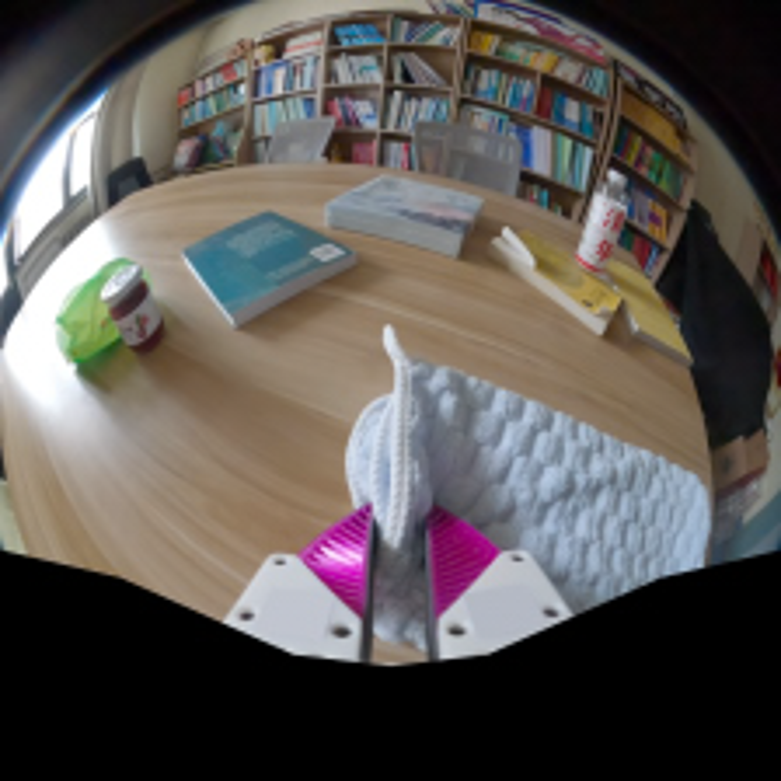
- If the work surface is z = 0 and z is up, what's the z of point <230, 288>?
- About 1.8 centimeters
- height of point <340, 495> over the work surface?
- About 0.0 centimeters
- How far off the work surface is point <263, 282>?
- About 1.8 centimeters
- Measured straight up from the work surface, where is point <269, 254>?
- About 1.8 centimeters
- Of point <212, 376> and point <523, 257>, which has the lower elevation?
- Point <212, 376>
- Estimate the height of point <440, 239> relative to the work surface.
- About 2.4 centimeters
